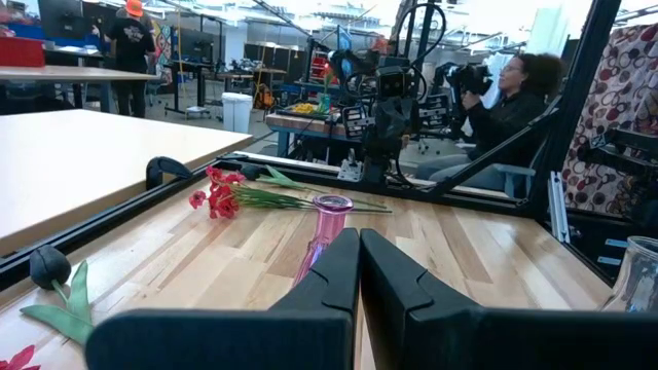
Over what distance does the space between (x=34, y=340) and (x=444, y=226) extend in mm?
590

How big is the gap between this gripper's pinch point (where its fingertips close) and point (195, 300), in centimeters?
30.9

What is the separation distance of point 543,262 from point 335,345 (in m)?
0.620

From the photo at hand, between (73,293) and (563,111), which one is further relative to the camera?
(563,111)

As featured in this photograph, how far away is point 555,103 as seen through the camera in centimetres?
66.7

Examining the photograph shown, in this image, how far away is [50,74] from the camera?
2.312 m

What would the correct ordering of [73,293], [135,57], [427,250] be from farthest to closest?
[135,57] → [427,250] → [73,293]

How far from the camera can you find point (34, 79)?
7.151 feet

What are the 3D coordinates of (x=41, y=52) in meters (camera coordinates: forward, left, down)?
(2.634, 2.314, -1.078)

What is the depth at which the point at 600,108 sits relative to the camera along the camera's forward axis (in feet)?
9.843

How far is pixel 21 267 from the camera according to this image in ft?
1.153

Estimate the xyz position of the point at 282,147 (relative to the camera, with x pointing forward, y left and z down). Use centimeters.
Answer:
(188.9, 27.7, -22.8)

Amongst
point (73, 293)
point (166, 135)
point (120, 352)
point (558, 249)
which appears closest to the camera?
point (120, 352)

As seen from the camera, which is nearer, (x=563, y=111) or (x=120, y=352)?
(x=120, y=352)

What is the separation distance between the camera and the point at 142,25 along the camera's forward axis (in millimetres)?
3422

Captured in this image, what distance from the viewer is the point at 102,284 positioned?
36.0 centimetres

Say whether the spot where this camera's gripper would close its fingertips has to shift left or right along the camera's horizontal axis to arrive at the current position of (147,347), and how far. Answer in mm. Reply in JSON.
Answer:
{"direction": "left", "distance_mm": 30}

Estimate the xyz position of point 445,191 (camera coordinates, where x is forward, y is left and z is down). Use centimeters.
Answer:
(74.7, -25.7, 0.9)

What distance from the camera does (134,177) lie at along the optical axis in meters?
0.681

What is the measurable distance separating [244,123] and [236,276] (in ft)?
15.630

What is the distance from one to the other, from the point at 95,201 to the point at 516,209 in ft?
2.732

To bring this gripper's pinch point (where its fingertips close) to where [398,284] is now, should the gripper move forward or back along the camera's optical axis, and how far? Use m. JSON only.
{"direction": "back", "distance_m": 0.041}

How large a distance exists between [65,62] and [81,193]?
377.6 cm

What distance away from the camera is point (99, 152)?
805 mm

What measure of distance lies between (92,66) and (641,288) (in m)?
4.491

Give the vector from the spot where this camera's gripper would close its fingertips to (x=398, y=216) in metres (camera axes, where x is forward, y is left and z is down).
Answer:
(0.548, -0.122, 0.037)

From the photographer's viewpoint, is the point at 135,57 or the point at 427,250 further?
the point at 135,57
